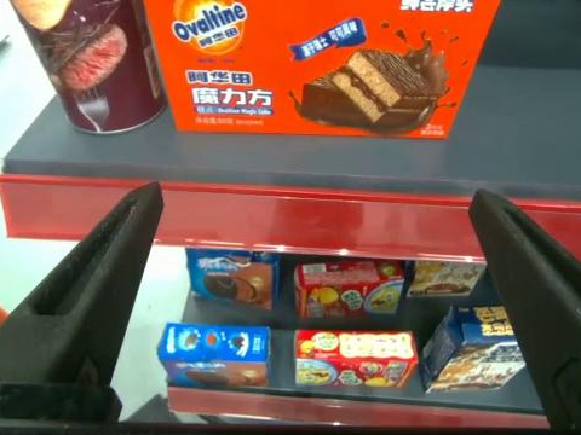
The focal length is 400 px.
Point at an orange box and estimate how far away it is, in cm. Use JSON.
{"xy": [328, 67], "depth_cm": 21.4}
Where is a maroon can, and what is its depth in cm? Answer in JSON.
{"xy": [88, 34], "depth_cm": 21.1}
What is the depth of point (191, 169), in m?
0.231
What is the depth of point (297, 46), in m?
0.207
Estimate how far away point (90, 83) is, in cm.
23.0
